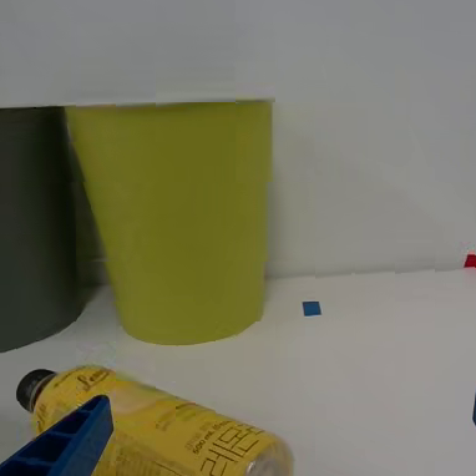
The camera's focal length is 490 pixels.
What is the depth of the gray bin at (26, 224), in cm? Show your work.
Real span ≈ 22.5 cm
Edges: (38, 109), (38, 339)
Apparent span = 339 - 109 = 230 px
Depth = focal length × real span / apparent span = 490 × 22.5 / 230 = 47.9 cm
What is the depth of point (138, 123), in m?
0.39
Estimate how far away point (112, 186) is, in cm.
42.3
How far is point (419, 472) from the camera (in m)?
0.31
